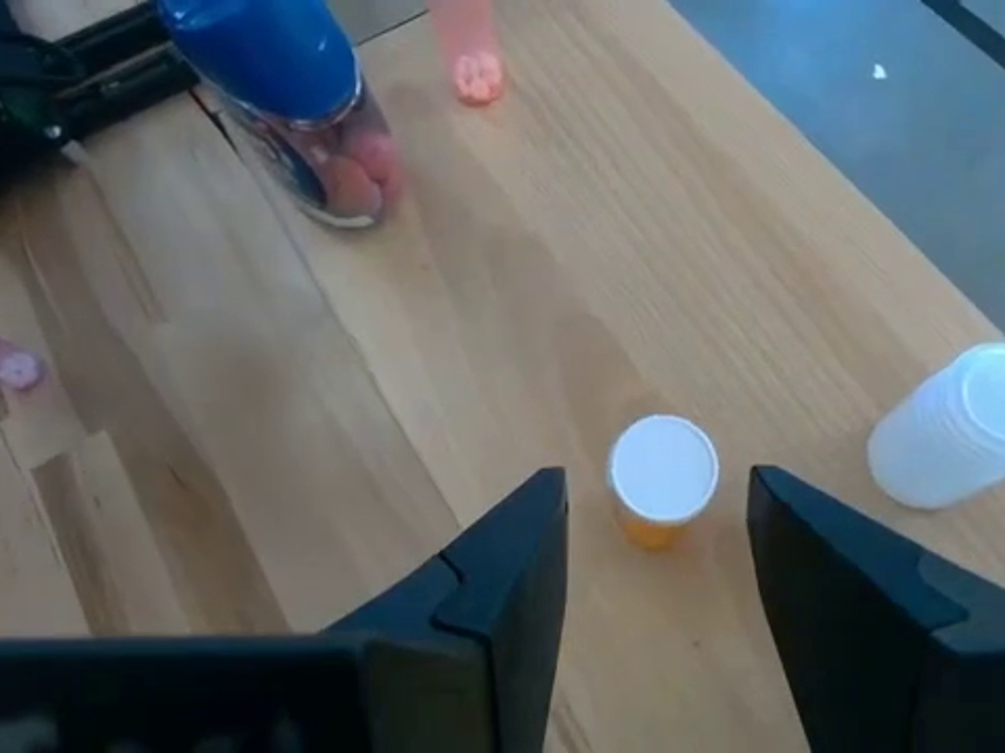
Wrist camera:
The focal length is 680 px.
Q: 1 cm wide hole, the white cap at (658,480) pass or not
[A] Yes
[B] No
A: [B] No
